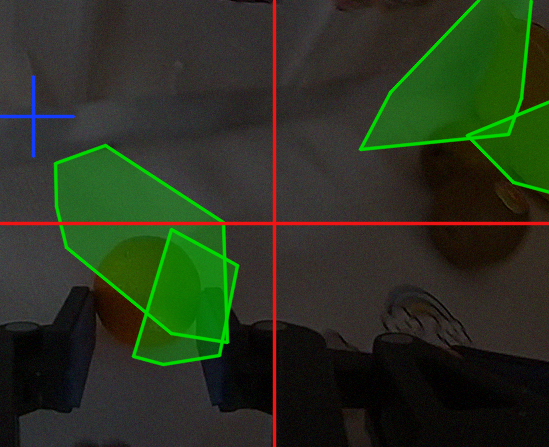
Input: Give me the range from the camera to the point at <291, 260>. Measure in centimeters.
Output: 24.4 cm
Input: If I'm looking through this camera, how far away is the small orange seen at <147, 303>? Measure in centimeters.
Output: 14.4 cm
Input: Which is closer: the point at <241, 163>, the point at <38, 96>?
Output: the point at <38, 96>
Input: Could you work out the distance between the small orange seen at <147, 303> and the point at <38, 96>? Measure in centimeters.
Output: 6.5 cm
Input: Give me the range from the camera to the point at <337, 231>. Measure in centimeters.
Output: 27.7 cm
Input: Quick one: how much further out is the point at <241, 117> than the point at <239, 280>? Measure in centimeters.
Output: 6.7 cm
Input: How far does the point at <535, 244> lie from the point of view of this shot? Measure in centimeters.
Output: 39.2 cm
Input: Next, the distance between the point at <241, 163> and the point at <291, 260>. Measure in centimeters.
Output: 5.7 cm
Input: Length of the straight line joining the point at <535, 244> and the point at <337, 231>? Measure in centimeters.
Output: 19.9 cm
